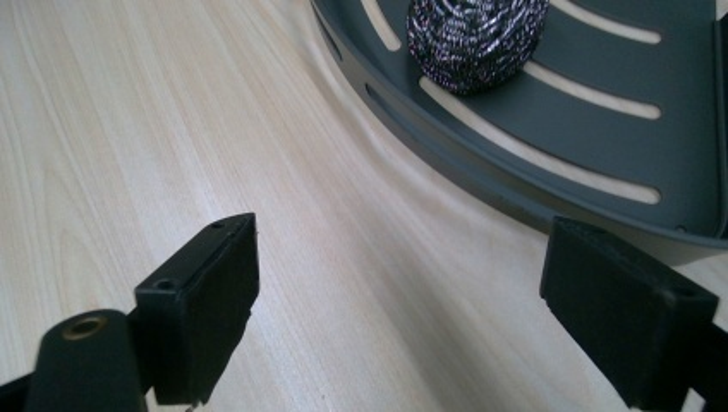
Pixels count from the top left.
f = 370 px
estimated depth of the spot at pixel 548,344 (inches): 5.8
proximity winner the spot at pixel 110,193 vs the spot at pixel 643,275: spot at pixel 643,275
camera-to-spot at pixel 388,114 distance (inches): 6.7
